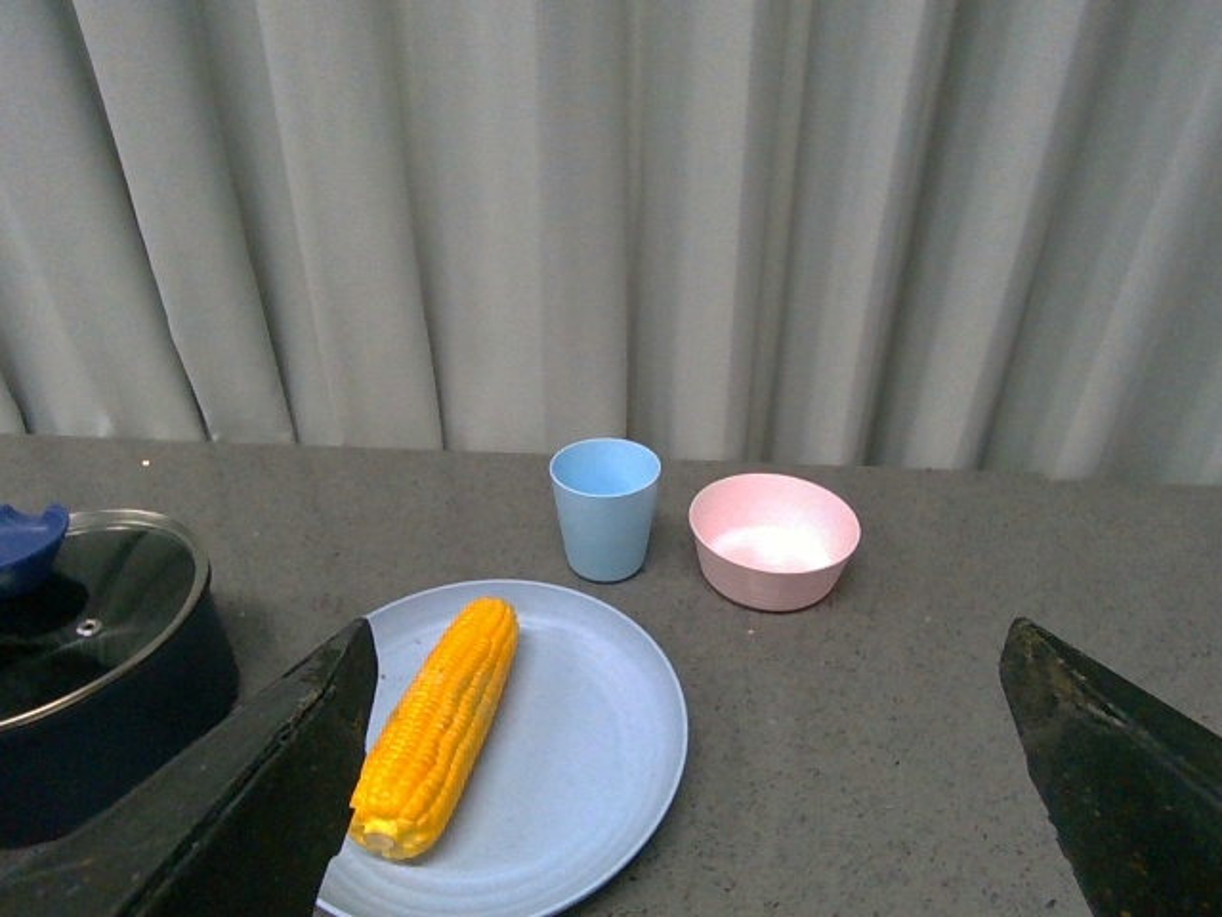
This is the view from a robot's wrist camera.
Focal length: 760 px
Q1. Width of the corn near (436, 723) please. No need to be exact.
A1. To grasp the corn near (436, 723), the gripper must open about 0.05 metres.

